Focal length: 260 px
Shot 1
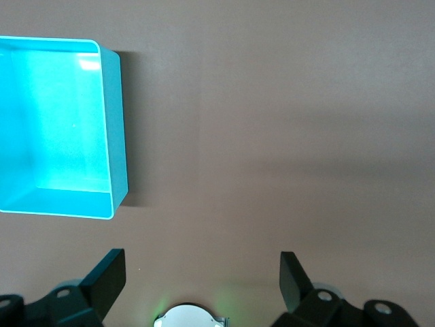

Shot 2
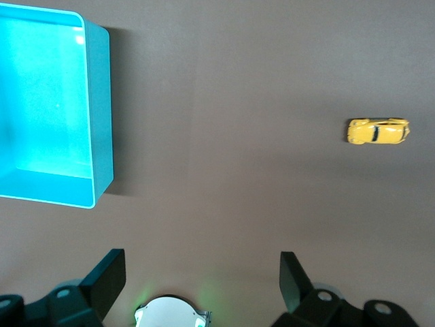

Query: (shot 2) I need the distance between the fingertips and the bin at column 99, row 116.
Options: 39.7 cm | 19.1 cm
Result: 39.7 cm
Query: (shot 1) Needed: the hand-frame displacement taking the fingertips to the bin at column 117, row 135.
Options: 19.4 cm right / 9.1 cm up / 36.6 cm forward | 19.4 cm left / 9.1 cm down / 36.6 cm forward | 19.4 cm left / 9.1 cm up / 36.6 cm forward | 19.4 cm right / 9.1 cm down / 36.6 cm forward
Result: 19.4 cm left / 9.1 cm up / 36.6 cm forward
